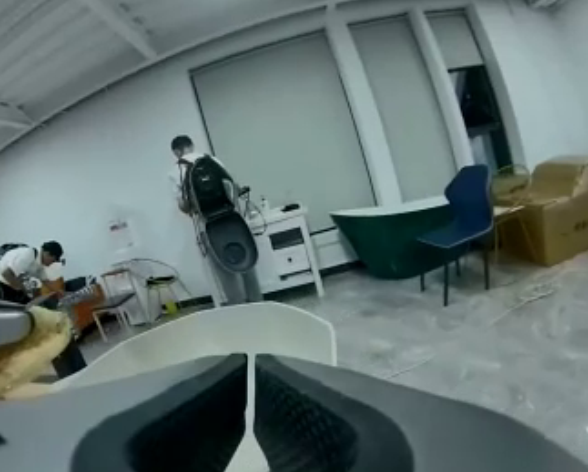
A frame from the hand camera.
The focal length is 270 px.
<question>From the camera's point of view, is the surface at x=386, y=318 or the surface at x=201, y=64 farther away?
[A] the surface at x=386, y=318 [B] the surface at x=201, y=64</question>
<answer>B</answer>
<question>what depth is the surface at x=255, y=232 at
[A] 1.11 m [B] 2.27 m</question>
<answer>B</answer>
<question>How far off is the surface at x=330, y=190 from whoever took this picture?
[A] 21.63 m [B] 10.99 m [C] 5.58 m [D] 2.83 m</question>
<answer>D</answer>
<question>The surface at x=255, y=232 to the surface at x=330, y=190, how far?
[A] 1.00 m [B] 2.95 m [C] 1.71 m</question>
<answer>A</answer>
<question>Between the surface at x=304, y=164 and the surface at x=386, y=318, what's the distance?
[A] 1.69 m [B] 3.12 m [C] 5.77 m</question>
<answer>A</answer>
<question>Range to the surface at x=108, y=92?
[A] 2.44 m [B] 1.21 m</question>
<answer>A</answer>
